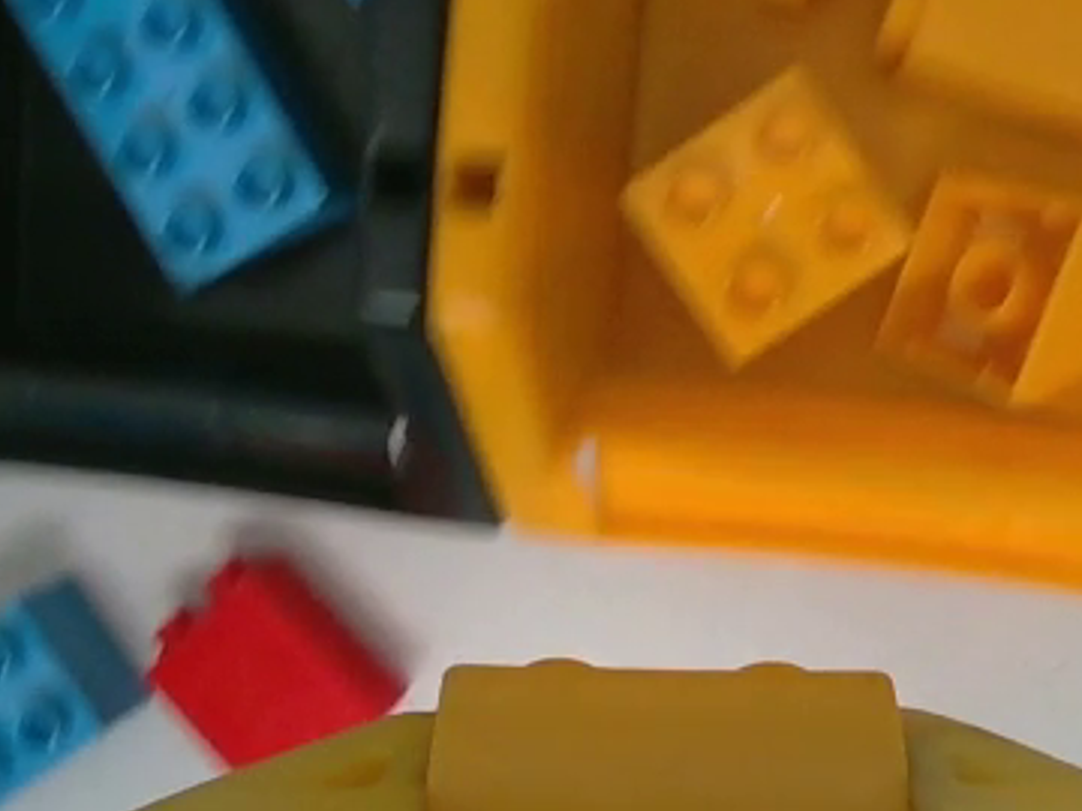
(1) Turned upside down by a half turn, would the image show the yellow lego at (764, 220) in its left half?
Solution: yes
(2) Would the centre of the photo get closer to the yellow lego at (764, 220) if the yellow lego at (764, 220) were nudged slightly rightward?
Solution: no
